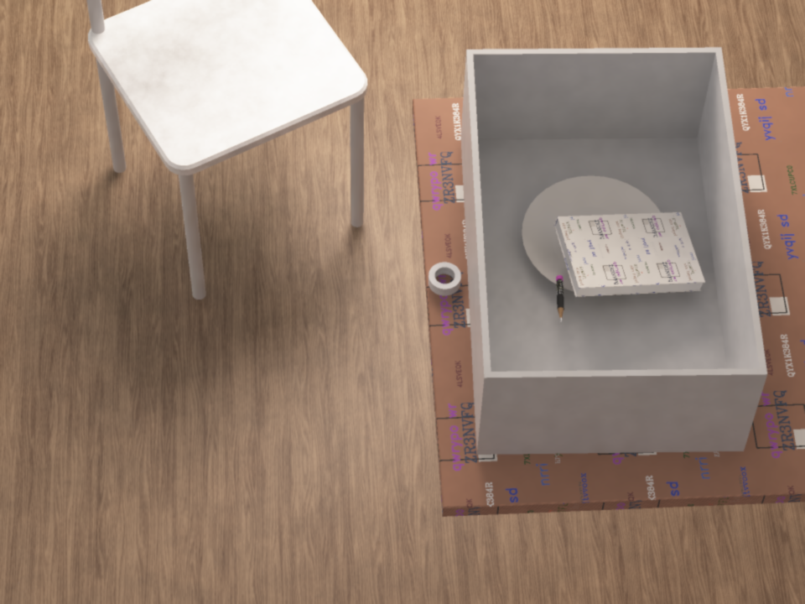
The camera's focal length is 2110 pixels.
Comparing pixel (25, 113) and the pencil at (560, 295), the more distant object is pixel (25, 113).
In this image, the depth of the book at (628, 254) is roughly 10.7 ft.
From the lens, pixel (537, 335) is about 10.7 ft away.
The depth of pixel (657, 43) minus the depth of pixel (561, 255) comes out to 4.9 ft.
